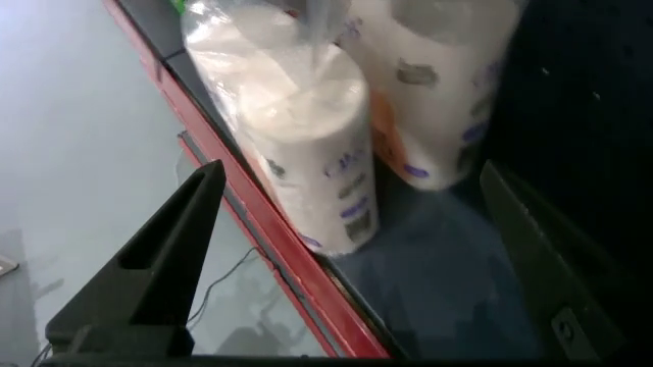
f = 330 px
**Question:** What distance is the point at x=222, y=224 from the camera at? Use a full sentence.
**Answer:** From where the picture was taken, the point at x=222, y=224 is about 1300 millimeters away.

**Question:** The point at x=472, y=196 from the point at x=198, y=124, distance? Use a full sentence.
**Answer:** The segment joining the point at x=472, y=196 and the point at x=198, y=124 has a length of 347 millimeters.

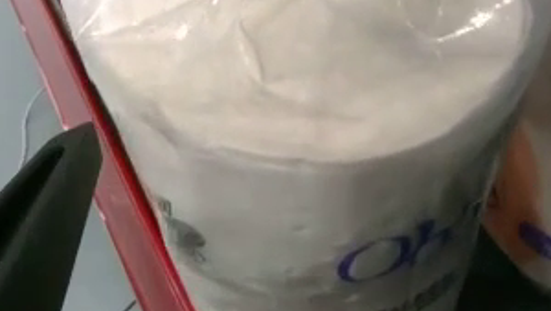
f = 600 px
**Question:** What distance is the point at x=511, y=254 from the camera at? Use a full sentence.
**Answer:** From where the picture was taken, the point at x=511, y=254 is about 219 millimeters away.

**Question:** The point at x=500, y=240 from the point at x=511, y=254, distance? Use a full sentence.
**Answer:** The segment joining the point at x=500, y=240 and the point at x=511, y=254 has a length of 7 millimeters.

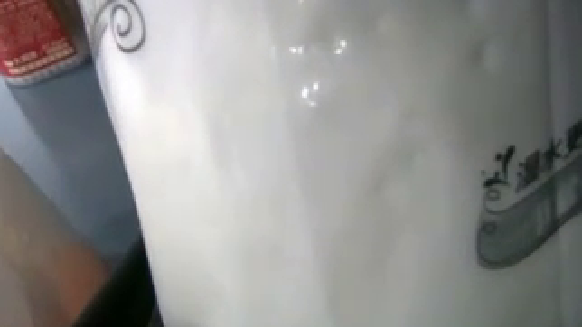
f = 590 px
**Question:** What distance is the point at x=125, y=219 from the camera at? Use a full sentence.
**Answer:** From where the picture was taken, the point at x=125, y=219 is about 287 millimeters away.

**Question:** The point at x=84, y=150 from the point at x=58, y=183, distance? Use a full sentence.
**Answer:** The segment joining the point at x=84, y=150 and the point at x=58, y=183 has a length of 23 millimeters.

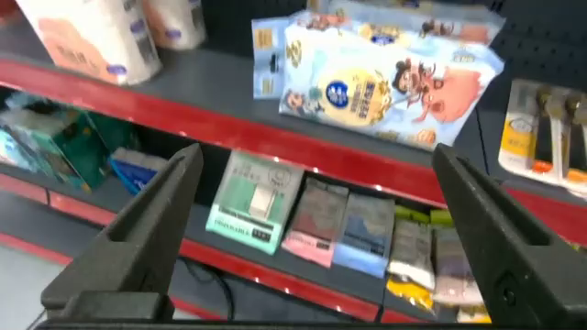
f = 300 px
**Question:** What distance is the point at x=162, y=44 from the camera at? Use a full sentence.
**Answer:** From where the picture was taken, the point at x=162, y=44 is about 460 millimeters away.

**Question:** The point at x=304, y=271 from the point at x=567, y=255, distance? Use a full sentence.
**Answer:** The segment joining the point at x=304, y=271 and the point at x=567, y=255 has a length of 614 millimeters.

